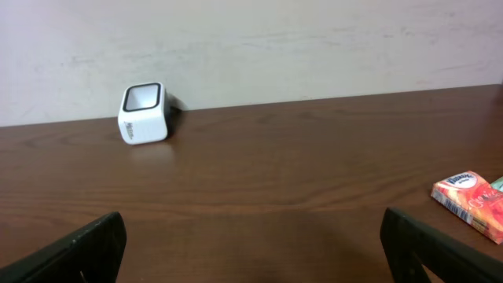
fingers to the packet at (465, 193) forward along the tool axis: 15.7 cm
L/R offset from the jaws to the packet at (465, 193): 23.5 cm to the right
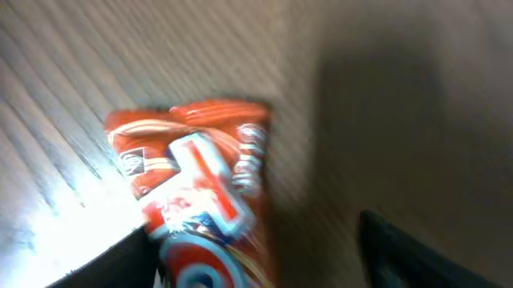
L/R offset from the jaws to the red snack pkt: 2.0 cm to the left
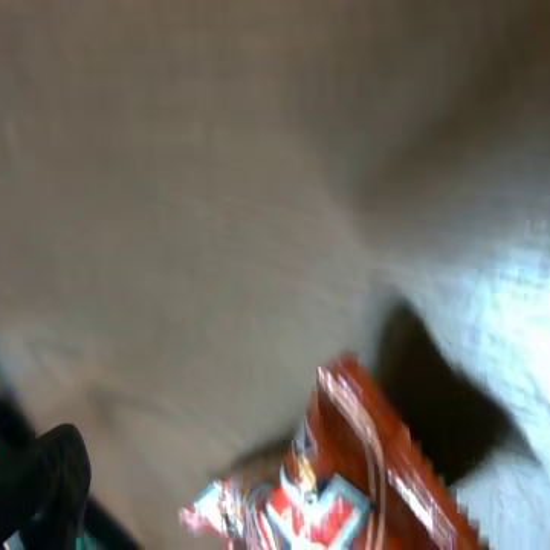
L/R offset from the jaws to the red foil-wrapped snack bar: 0.7 cm to the right
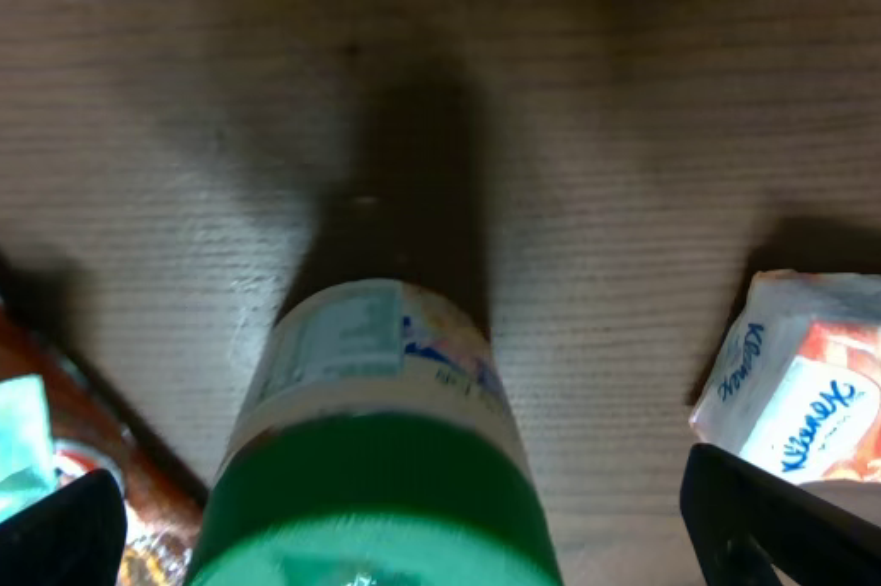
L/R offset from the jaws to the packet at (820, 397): 10.5 cm to the right
